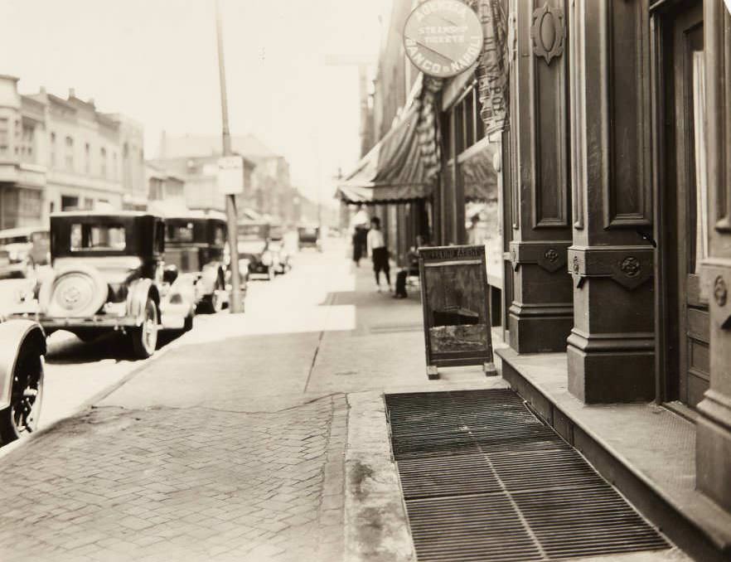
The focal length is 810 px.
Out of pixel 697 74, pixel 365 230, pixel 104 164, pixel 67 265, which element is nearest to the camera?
pixel 697 74

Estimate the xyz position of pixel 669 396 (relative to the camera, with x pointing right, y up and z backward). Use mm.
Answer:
(1957, -745, -5230)

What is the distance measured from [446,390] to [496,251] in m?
3.94

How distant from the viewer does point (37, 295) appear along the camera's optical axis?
10914 millimetres

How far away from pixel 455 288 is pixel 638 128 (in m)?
2.66

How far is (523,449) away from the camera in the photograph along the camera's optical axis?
5.34m

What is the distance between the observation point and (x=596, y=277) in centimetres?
555

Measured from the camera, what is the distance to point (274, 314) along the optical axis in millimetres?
15641

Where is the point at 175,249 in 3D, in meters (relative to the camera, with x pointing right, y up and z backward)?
(-3.74, 0.63, -15.98)

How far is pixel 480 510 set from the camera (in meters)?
4.30

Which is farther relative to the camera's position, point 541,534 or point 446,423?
point 446,423

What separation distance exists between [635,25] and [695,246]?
1668 mm

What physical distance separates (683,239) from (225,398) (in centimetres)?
455

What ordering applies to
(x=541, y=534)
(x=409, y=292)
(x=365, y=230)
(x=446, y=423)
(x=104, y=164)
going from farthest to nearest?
(x=104, y=164), (x=365, y=230), (x=409, y=292), (x=446, y=423), (x=541, y=534)

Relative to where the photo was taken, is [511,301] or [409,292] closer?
[511,301]

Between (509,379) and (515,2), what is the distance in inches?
144

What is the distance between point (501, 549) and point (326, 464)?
1.88 metres

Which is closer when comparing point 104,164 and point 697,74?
point 697,74

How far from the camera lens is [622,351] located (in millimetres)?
5508

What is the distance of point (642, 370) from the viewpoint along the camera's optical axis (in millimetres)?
5500

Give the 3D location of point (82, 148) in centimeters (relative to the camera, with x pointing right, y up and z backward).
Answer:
(-1758, 821, -5044)

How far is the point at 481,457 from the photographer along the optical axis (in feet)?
17.1

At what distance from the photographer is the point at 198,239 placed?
16531 millimetres
